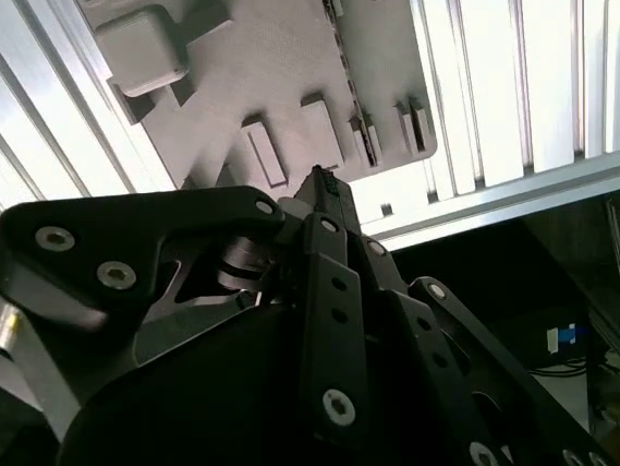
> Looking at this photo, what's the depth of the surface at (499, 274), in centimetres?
Depth: 116.2 centimetres.
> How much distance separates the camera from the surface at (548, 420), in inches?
I'd estimate 3.5 inches.
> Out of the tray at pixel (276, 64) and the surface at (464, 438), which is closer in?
The surface at (464, 438) is the nearer one.
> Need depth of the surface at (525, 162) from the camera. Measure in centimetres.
The surface at (525, 162) sits about 35.3 centimetres away.
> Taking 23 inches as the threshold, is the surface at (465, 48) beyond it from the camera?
No.
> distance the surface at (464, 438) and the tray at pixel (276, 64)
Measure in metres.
Approximately 0.280 metres.
